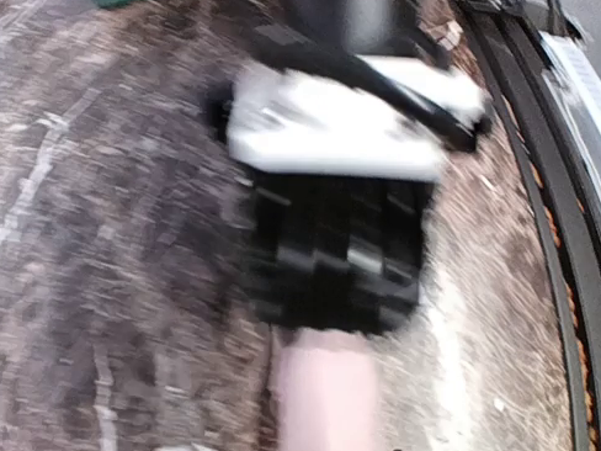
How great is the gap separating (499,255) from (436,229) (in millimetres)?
39

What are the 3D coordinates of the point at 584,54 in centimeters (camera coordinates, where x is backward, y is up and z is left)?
(-32.7, 17.0, -27.7)

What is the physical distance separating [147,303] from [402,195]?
0.570ft

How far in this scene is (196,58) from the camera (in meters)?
0.32

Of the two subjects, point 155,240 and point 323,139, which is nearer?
point 323,139

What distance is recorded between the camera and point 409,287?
0.06m

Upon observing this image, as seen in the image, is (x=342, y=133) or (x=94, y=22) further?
(x=94, y=22)

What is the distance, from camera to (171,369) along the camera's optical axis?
7.41 inches

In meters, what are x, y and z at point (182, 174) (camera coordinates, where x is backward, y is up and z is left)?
(-0.253, 0.032, 0.072)

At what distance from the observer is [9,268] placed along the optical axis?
8.65 inches

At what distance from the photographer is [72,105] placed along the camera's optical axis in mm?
299

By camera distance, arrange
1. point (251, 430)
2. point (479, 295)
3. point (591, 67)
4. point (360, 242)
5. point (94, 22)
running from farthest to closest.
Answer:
point (94, 22) > point (591, 67) > point (479, 295) > point (251, 430) > point (360, 242)

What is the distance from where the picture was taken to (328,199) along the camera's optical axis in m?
0.07

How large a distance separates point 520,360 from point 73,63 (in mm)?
414

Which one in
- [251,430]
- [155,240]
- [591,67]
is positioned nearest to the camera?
[251,430]

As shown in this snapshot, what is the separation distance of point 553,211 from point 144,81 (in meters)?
0.31

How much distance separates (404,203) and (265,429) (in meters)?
0.14

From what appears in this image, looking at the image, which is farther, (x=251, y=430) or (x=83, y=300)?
(x=83, y=300)

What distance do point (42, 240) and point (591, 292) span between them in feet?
1.09

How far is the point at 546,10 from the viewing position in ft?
1.22

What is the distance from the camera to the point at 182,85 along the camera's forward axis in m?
0.30

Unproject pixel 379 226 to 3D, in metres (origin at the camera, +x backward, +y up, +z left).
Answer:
(-0.064, 0.000, -0.012)

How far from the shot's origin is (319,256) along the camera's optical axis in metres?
0.06
